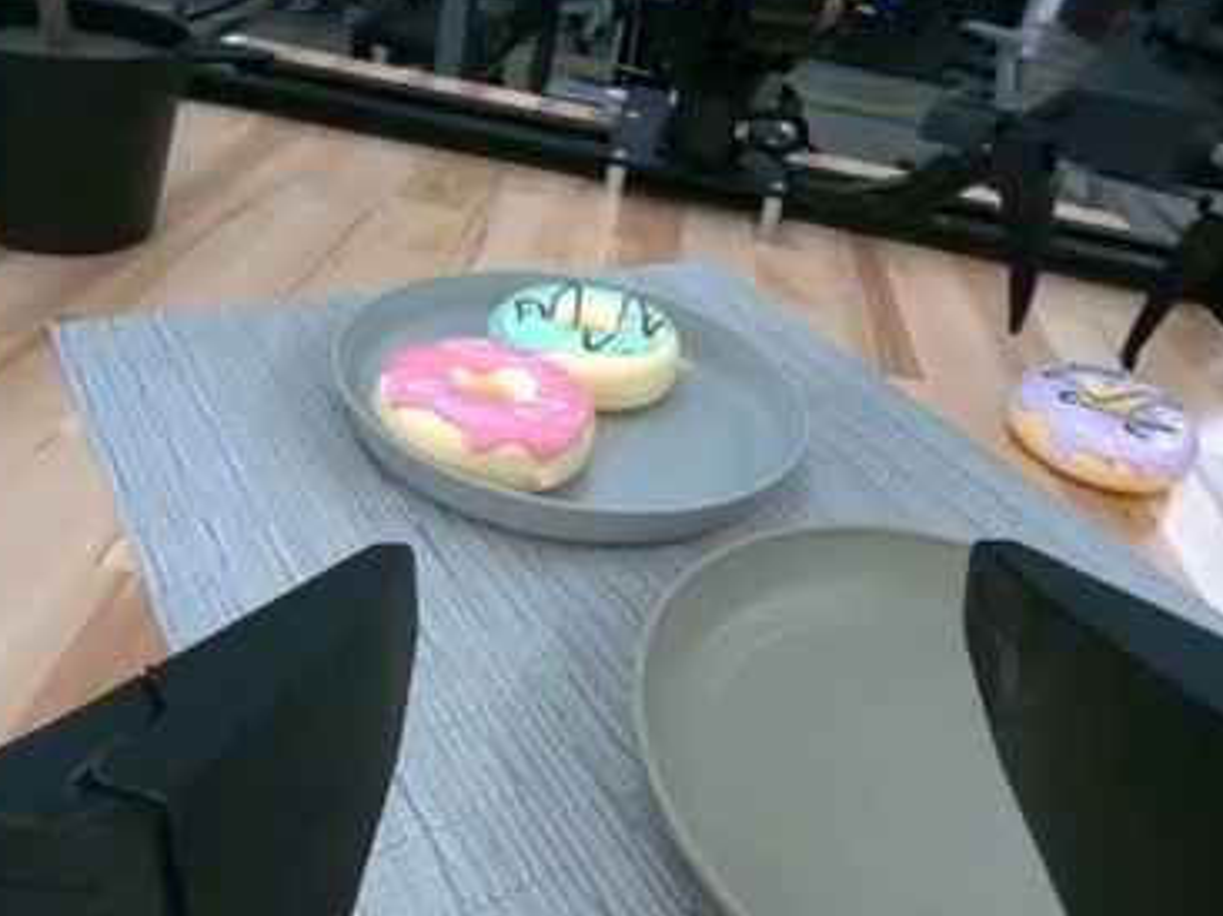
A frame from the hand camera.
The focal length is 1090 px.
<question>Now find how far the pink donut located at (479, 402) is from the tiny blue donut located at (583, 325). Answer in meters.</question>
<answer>The distance is about 0.084 m.</answer>
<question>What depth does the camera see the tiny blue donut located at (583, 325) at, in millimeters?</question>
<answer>Approximately 458 mm.</answer>
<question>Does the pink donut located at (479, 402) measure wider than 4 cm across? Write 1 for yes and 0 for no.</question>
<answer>1</answer>
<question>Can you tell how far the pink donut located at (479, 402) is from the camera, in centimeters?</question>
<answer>About 38.9 cm.</answer>
